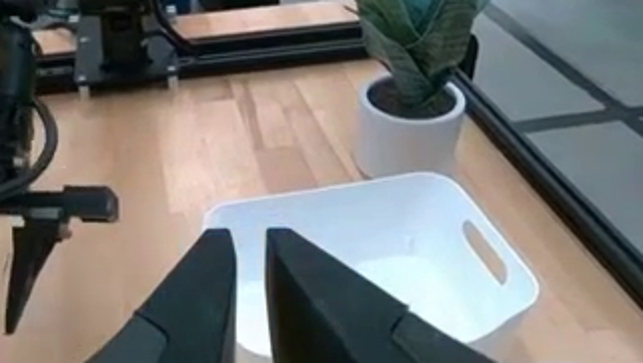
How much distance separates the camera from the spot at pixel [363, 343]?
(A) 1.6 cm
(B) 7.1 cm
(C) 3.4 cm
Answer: (B) 7.1 cm
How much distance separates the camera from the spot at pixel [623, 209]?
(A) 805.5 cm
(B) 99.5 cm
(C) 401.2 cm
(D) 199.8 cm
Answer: (D) 199.8 cm
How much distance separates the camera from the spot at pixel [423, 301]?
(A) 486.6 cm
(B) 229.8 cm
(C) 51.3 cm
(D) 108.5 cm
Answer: (C) 51.3 cm
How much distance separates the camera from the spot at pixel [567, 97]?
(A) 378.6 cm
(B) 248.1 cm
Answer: (B) 248.1 cm
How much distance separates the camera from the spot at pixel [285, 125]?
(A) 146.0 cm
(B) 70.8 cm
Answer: (B) 70.8 cm
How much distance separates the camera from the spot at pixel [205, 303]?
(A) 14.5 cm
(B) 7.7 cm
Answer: (B) 7.7 cm
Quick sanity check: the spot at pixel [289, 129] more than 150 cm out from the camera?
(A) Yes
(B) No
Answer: (B) No
